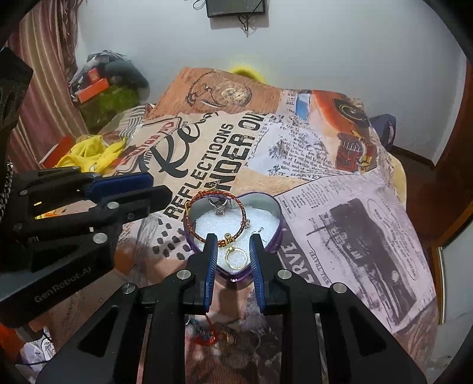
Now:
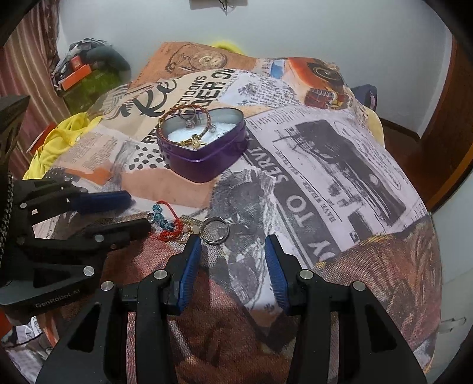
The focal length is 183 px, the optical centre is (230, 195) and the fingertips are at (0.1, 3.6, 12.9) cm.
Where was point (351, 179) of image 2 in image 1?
[375, 282]
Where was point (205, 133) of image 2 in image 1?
[240, 234]
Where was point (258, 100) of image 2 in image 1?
[290, 164]
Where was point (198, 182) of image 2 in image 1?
[231, 289]
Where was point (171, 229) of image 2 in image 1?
[207, 336]
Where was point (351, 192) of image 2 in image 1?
[372, 299]
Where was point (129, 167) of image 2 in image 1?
[153, 249]
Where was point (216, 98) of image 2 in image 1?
[246, 161]
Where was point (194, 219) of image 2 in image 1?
[228, 327]
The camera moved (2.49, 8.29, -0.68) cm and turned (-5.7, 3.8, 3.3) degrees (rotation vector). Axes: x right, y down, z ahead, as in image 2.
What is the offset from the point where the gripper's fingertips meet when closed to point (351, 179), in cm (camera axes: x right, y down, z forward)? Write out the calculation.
Match in image 1: (375, 282)
Lens distortion: too large to triangulate
Depth ≈ 15.0 cm
Right of the camera ≈ 11.8 cm
Down from the camera ≈ -1.5 cm
From the fingertips = (right, down, depth) - fingertips = (11.8, -1.5, 15.0) - (0.1, 3.6, 12.9) = (11.7, -5.1, 2.1) cm
Is that point where the fingertips would close? no
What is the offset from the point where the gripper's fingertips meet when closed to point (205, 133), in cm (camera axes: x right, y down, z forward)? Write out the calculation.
Match in image 1: (240, 234)
Lens distortion: small
Corrected for the turn = (240, 234) rotated by (5.7, -3.8, -3.3) degrees = (229, 215)
Parallax in y = 215 - 133 = 82 px
Pixels from centre = 215 - 195 = 20 px
Depth = (focal length · move down - pixels from centre · move ahead) / parallax = (183 · 8.29 - 20 · (-0.68)) / 82 = (1517.07 - (-13.6)) / 82 = 1530.67 / 82 = 18.7 cm
Right of the camera ≈ -2.7 cm
Down from the camera ≈ -6.7 cm
From the fingertips = (right, down, depth) - fingertips = (-2.7, -6.7, 18.7) - (0.1, 3.6, 12.9) = (-2.8, -10.3, 5.8) cm
Is that point where the fingertips would close? no
